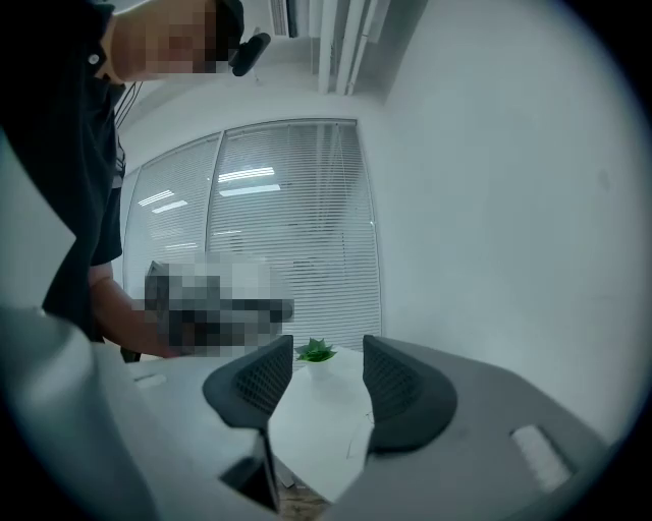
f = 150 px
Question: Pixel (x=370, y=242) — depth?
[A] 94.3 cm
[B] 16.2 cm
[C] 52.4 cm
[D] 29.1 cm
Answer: [A] 94.3 cm

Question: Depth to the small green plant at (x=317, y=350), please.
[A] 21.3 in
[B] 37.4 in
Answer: [A] 21.3 in

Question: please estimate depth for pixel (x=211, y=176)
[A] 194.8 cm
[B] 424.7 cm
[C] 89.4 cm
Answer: [C] 89.4 cm

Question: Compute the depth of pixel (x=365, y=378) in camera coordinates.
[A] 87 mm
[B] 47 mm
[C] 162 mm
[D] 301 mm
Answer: [A] 87 mm

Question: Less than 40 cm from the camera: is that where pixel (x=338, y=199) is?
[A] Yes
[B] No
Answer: [B] No

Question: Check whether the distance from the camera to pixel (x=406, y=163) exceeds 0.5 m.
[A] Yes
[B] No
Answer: [A] Yes

